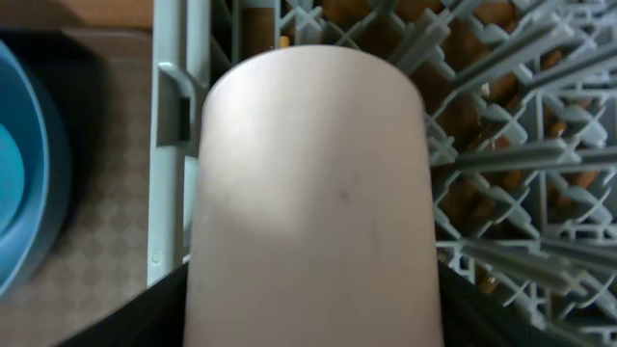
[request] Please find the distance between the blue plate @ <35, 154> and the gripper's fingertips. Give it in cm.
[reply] Around 20.9 centimetres
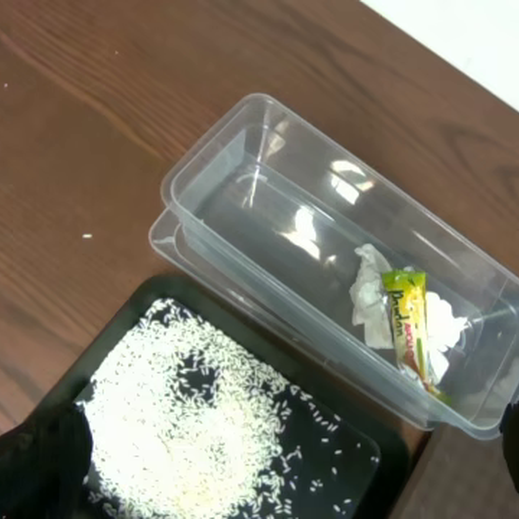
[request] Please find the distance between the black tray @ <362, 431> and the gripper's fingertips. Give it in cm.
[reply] Around 35.5 centimetres
